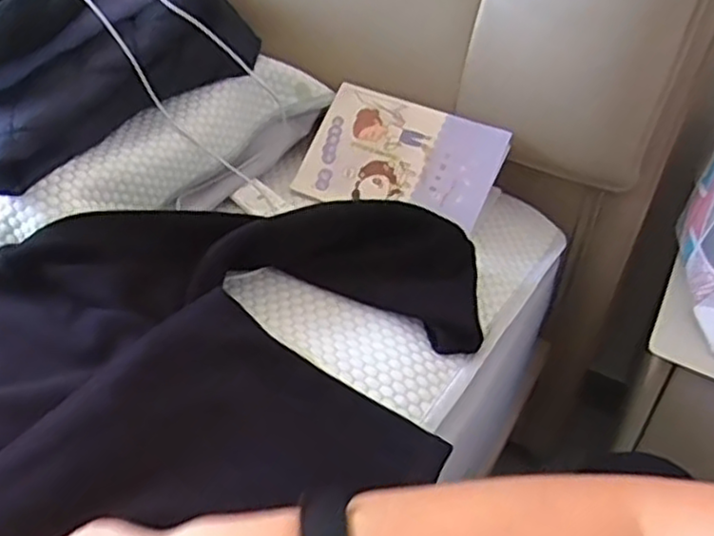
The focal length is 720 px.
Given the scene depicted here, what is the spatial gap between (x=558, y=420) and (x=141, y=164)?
3.023 ft

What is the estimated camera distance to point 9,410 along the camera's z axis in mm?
524

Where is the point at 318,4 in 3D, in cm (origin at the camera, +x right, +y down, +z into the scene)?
(-4.4, -30.5, 82.2)

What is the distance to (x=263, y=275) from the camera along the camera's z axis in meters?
0.66

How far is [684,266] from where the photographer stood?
2.389ft

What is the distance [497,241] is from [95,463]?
447mm

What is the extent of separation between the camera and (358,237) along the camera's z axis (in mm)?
639

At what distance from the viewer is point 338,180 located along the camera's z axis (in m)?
0.77

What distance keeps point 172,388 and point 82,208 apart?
0.20 metres

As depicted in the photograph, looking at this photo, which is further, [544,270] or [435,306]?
[544,270]

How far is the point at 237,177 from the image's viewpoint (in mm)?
735

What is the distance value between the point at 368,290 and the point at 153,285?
0.18m

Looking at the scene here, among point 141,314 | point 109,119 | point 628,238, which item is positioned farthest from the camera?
point 628,238

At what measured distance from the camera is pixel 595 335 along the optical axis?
1.13 m

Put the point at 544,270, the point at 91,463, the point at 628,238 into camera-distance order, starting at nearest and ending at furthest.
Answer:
the point at 91,463, the point at 544,270, the point at 628,238

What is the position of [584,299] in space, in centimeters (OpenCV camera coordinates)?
(32.8, 4.5, 104.4)

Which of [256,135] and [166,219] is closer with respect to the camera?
[166,219]

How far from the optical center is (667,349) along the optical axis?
668mm

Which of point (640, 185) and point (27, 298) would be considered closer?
point (27, 298)

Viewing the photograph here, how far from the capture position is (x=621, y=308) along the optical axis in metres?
1.09

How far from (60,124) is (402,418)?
37.4 centimetres

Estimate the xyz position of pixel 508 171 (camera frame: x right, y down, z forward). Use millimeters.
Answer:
(170, -109, 807)

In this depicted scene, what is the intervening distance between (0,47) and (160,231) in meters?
0.21
